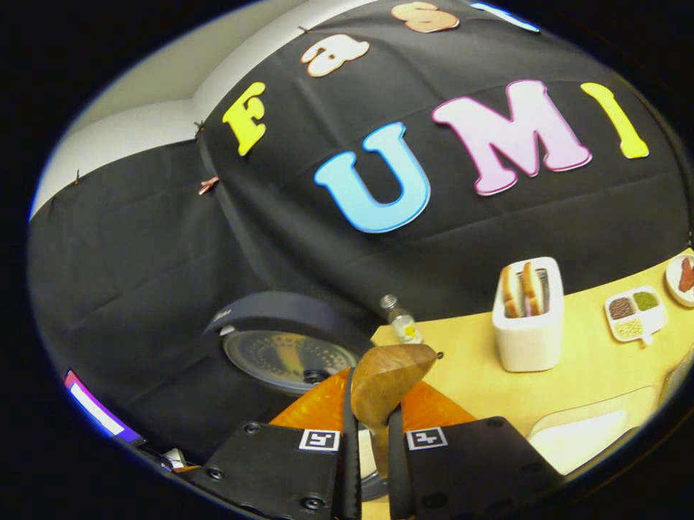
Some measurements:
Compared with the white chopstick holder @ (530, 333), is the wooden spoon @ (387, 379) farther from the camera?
no
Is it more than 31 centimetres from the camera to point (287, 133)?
yes
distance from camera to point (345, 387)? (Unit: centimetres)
approximately 10 centimetres
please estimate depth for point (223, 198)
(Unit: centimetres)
approximately 94 centimetres
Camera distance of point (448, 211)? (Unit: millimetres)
approximately 581 millimetres
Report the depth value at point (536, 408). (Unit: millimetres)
approximately 220 millimetres
